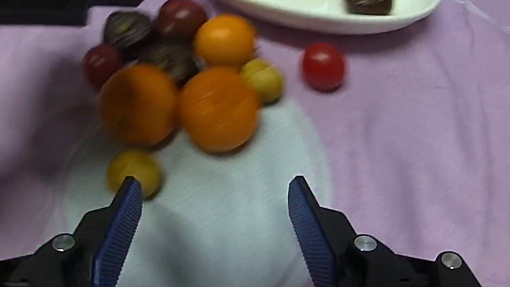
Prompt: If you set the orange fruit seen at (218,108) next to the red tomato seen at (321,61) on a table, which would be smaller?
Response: red tomato

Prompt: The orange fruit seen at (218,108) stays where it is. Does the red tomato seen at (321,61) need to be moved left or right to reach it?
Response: left

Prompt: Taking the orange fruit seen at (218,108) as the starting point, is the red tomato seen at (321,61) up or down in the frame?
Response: up

